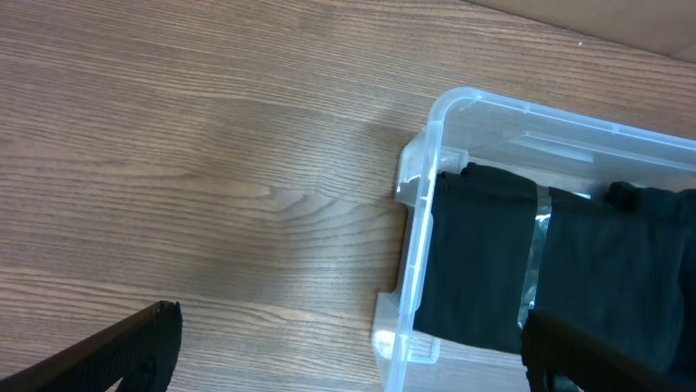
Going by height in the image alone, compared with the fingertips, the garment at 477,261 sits higher.
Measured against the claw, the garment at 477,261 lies right.
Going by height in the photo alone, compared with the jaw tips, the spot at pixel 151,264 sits higher.
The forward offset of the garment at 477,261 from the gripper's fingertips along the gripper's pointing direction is 19 cm.
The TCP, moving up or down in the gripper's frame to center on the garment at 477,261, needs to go 12 cm down.
